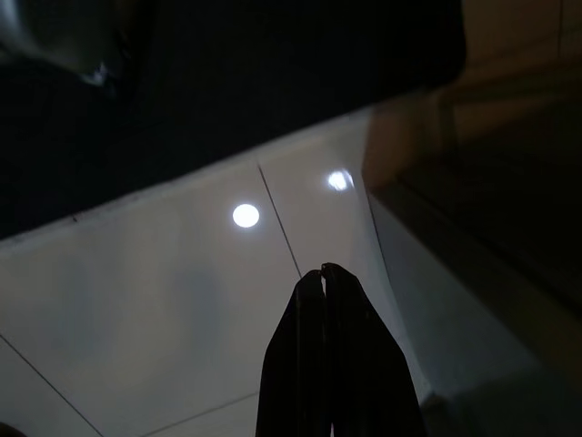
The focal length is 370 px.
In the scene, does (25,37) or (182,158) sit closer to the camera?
(25,37)

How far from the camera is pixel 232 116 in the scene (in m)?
0.648

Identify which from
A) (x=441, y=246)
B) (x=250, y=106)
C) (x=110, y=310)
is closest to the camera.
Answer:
(x=441, y=246)

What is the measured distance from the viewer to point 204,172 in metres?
0.690

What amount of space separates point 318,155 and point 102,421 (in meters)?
0.820

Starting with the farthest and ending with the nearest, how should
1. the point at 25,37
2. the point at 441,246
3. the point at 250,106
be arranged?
the point at 250,106
the point at 441,246
the point at 25,37

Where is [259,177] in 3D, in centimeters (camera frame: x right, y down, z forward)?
(-6.1, -7.2, 71.3)

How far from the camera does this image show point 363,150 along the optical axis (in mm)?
736

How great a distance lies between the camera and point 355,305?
8.3 cm

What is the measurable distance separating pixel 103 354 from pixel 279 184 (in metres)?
0.551

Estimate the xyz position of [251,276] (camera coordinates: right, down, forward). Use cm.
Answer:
(-8.7, 13.5, 80.2)

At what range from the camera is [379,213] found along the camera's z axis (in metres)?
0.714

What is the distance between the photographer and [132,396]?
2.854 ft

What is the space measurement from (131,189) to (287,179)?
11.58 inches

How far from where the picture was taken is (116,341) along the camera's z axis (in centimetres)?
81.1

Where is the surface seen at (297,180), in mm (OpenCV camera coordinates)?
(13, -66, 731)

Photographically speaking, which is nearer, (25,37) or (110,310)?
(25,37)

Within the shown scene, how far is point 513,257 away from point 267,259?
0.491 metres

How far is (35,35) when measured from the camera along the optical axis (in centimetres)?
32.4

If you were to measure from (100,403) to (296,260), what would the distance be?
580mm

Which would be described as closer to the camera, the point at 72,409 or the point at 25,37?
the point at 25,37

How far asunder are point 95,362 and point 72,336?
0.271ft

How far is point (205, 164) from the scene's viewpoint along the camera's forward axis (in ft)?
2.227
